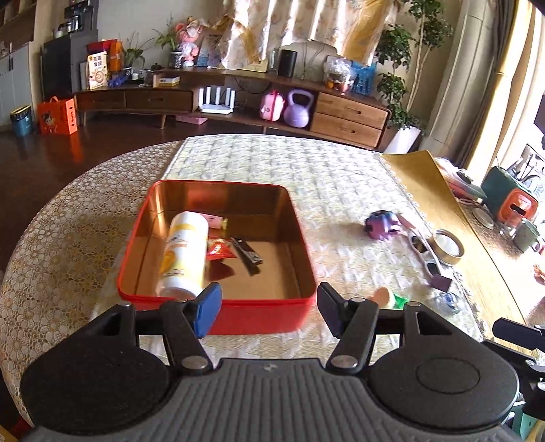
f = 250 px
Question: how far away is the white bottle located at (186, 253) from the camera in this shot
In centimeters, please.
Answer: 24.4

Question: Is the camera closer to the spot at (288, 203) than to the spot at (123, 288)?
Answer: No

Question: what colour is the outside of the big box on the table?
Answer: red

Question: I'm trying to figure out if the spot at (166, 220) or the spot at (141, 92) is closer to the camera. Which?
Answer: spot at (166, 220)

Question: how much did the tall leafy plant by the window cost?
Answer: can't tell what the plant cost from a photo.

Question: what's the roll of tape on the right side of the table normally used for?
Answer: sticking or sealing things

